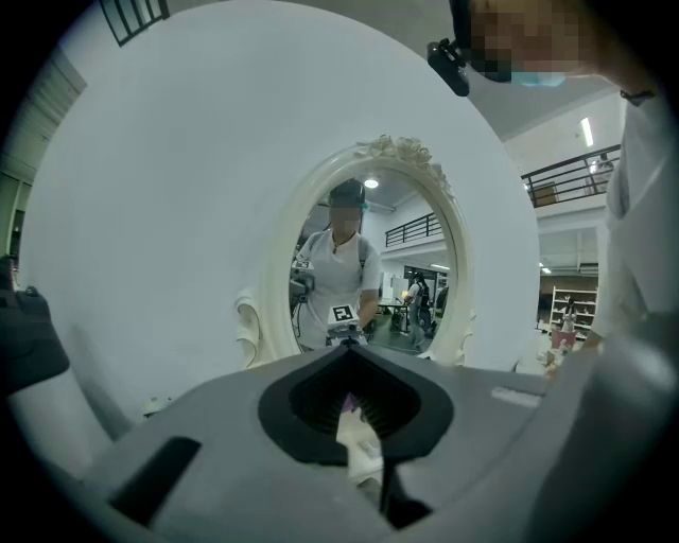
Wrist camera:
The range offset of pixel x=492, y=249 beyond pixel x=433, y=159 is 125 millimeters.
Looking at pixel x=233, y=195 and pixel x=430, y=355, what sits nearer the lens is pixel x=233, y=195.
Of the two, pixel x=260, y=286 and pixel x=458, y=225, the farther is pixel x=458, y=225.
The segment joining pixel x=430, y=355 and pixel x=233, y=195 has a length of 609 millimeters.
